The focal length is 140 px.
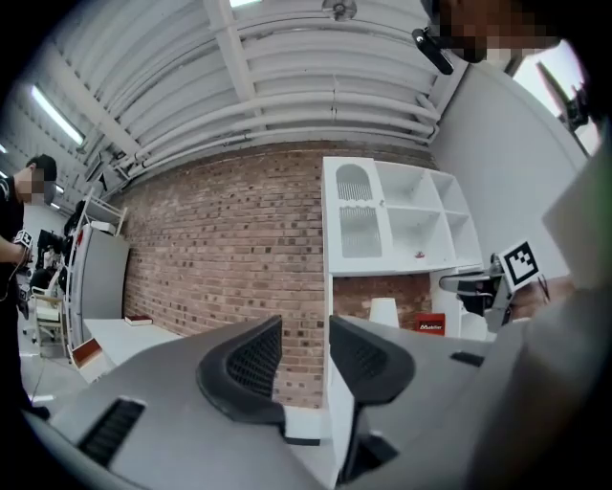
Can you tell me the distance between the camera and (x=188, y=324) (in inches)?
33.15

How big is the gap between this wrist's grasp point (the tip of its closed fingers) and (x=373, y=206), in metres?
0.68

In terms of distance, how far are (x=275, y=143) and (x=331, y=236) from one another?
4.190ft

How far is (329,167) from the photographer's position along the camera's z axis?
29.12 inches

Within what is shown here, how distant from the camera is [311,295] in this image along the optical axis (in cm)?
87.3

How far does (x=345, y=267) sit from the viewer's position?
58.5 centimetres

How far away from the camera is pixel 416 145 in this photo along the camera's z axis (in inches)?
47.64

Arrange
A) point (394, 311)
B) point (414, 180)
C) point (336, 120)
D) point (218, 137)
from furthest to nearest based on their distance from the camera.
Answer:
point (218, 137) → point (336, 120) → point (414, 180) → point (394, 311)

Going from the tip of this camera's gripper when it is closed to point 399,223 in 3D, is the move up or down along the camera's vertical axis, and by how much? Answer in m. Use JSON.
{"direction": "up", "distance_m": 0.186}

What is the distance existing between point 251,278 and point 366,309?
0.77m

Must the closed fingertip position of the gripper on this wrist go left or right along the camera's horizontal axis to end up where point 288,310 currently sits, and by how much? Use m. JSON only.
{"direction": "left", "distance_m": 0.116}

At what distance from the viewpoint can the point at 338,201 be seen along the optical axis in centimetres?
67.5

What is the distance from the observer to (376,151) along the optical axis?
1.20 meters

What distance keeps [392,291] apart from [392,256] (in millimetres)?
408

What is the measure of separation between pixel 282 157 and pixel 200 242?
1035mm

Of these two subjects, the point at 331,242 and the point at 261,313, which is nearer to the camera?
the point at 331,242

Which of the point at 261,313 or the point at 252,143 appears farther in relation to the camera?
the point at 252,143

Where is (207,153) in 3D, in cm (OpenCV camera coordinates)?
(-113.2, -105.4, 133.2)

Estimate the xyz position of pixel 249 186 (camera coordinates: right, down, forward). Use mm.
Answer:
(-480, -495, 1139)

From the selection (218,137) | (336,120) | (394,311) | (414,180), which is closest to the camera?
(394,311)

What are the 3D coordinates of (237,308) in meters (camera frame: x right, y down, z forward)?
(-0.453, 0.431, 0.869)

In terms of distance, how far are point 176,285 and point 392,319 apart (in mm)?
1512

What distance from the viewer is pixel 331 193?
0.69 metres

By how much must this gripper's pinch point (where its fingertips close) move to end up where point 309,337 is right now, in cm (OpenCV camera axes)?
(1.5, 52.0, 69.0)

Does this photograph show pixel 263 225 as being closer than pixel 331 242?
No

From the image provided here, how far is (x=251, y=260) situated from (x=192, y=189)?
3.421 feet

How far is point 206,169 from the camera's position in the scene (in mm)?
1261
